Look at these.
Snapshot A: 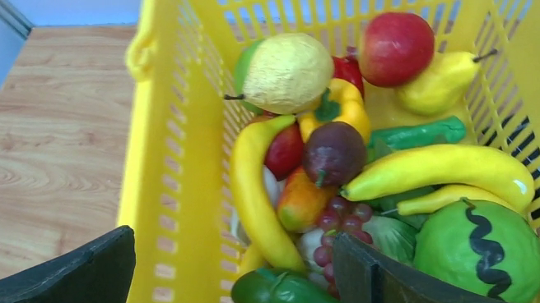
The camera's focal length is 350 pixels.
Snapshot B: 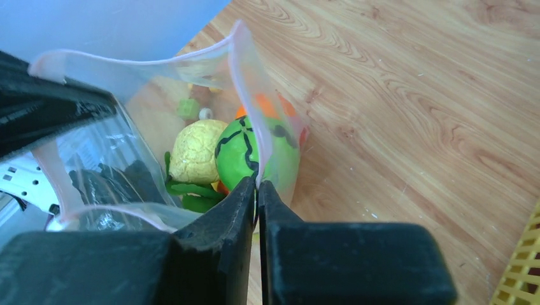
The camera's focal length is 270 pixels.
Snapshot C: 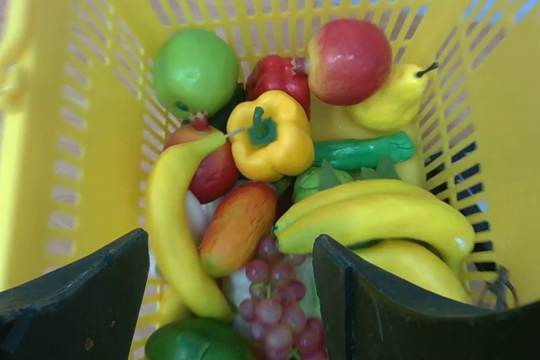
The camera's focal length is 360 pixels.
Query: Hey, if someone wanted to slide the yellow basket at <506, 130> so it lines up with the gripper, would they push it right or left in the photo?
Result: left
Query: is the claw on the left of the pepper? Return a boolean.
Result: true
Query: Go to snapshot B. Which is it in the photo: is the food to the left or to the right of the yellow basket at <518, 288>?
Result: left
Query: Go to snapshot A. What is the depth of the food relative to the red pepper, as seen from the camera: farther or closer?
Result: closer
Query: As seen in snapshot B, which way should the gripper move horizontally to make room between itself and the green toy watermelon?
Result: right
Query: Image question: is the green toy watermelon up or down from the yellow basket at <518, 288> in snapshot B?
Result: up
